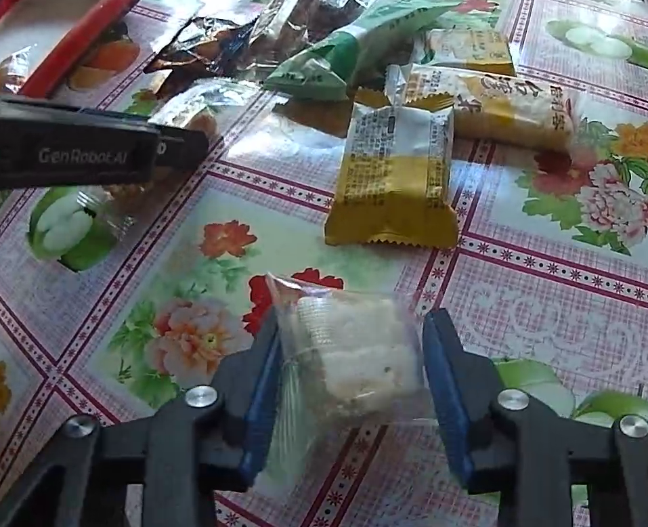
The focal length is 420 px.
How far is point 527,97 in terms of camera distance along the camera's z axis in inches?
6.23

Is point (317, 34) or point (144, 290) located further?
point (317, 34)

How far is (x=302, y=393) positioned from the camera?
113 mm

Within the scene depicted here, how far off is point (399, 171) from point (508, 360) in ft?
0.26

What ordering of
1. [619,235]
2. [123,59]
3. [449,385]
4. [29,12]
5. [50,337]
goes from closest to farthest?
[449,385]
[619,235]
[50,337]
[123,59]
[29,12]

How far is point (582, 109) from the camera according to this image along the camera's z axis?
172mm

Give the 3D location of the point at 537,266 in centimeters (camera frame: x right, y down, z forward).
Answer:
(7.7, 0.3, 13.7)

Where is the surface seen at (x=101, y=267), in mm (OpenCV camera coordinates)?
(-103, 4, 174)

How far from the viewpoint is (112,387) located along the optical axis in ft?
0.46

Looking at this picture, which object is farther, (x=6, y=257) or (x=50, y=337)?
(x=6, y=257)

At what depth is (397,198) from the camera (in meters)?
0.15

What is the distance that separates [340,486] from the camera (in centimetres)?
11.3

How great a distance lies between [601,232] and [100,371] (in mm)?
205

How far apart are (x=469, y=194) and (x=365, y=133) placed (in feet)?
0.16

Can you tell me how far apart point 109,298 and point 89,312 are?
0.01 m

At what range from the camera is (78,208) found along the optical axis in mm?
197

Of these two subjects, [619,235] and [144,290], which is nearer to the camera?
[619,235]

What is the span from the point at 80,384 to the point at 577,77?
28.7 centimetres

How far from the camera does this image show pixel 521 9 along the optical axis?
22.9 centimetres

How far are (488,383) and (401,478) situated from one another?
4.8 cm

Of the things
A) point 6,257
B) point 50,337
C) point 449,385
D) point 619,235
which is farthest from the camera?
point 6,257

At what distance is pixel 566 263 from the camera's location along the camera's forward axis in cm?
13.5

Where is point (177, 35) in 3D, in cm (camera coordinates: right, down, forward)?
(-10.5, -15.4, 24.5)
